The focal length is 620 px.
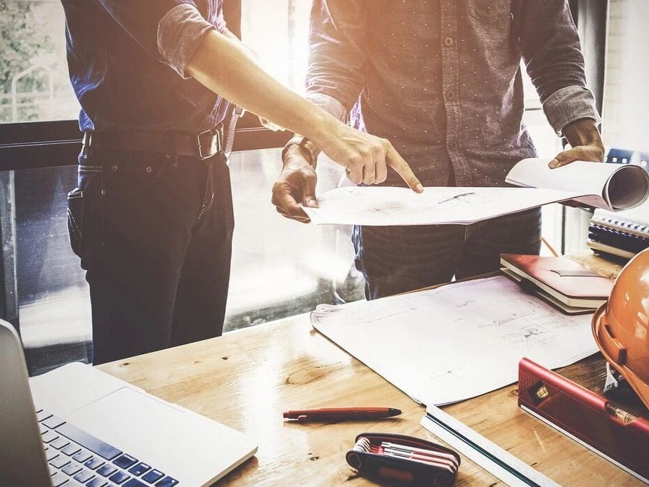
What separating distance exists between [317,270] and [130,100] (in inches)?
59.0

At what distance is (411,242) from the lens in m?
1.44

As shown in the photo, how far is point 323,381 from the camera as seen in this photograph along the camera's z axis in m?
0.89

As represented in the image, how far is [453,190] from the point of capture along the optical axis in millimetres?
1218

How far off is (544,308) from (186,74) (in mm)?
832

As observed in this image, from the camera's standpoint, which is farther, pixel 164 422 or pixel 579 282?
pixel 579 282

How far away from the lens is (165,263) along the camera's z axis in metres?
1.59

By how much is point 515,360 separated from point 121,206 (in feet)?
3.34

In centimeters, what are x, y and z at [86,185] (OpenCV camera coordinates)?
(-57, -14, 152)

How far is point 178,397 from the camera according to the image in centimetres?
86

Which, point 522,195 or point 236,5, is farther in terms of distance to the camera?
point 236,5

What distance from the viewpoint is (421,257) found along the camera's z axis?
1.45 meters

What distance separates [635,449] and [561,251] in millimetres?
2775

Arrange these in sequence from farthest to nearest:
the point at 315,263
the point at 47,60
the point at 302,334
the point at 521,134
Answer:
the point at 315,263
the point at 47,60
the point at 521,134
the point at 302,334

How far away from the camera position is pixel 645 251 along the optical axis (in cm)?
84

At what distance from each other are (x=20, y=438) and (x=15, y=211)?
1.90 meters

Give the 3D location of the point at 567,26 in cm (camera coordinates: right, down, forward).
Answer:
(60, -54, 150)

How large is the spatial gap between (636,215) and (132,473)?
1204 mm

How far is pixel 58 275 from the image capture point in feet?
7.44

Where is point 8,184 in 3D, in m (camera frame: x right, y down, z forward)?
(-1.04, -0.19, 2.11)

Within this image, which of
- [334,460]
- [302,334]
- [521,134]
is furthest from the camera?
[521,134]

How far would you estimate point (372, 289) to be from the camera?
1549mm
